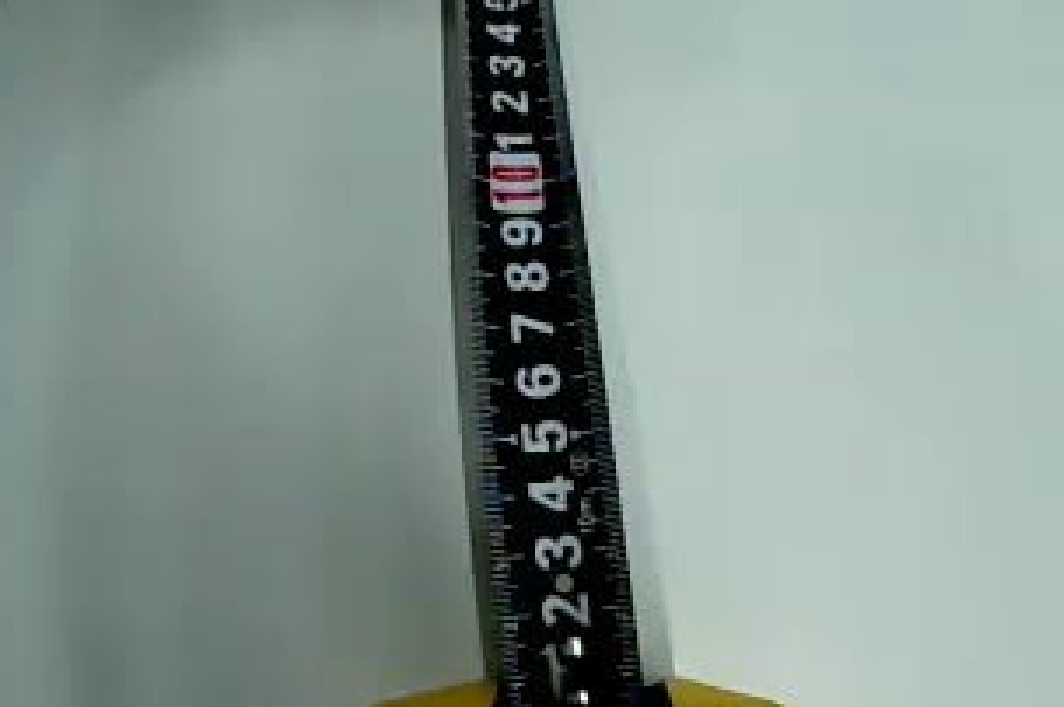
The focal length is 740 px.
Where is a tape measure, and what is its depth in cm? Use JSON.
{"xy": [540, 425], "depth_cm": 12.0}
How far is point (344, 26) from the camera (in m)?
0.169
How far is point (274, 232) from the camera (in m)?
0.153
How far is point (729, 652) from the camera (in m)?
0.130
